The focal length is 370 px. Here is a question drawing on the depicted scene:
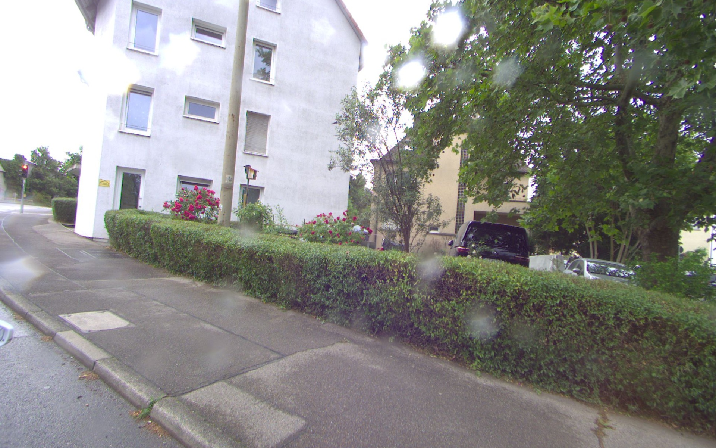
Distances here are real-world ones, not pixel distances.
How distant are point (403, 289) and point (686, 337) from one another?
2.53m

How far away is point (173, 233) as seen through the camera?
297 inches

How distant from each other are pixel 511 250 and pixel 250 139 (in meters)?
10.2

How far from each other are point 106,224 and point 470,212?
852 inches

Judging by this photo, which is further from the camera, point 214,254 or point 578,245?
point 578,245

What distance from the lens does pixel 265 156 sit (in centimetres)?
1419

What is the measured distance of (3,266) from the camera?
6.80 metres

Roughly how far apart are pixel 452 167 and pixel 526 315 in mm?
23907

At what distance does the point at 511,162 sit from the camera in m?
7.62

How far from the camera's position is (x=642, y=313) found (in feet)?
10.1

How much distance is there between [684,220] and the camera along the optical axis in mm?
5934

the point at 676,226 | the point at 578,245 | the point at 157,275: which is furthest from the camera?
the point at 578,245

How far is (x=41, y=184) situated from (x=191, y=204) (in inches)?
2853

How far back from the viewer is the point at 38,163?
2447 inches

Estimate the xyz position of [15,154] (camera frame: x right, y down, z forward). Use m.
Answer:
(-53.37, -11.81, 57.10)

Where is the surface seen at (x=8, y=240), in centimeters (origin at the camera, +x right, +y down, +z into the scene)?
(-974, 16, 1021)

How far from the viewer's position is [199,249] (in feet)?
23.0

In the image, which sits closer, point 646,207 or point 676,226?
point 646,207

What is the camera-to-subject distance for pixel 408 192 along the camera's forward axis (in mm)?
6932

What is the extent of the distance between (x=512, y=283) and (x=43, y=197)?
79733mm

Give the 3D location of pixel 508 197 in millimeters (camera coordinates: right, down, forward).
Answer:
(2959, -704, 7311)

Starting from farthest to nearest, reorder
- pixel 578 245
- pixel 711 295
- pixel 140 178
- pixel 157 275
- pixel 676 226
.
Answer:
pixel 578 245
pixel 140 178
pixel 157 275
pixel 676 226
pixel 711 295

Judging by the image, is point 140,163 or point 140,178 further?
point 140,178
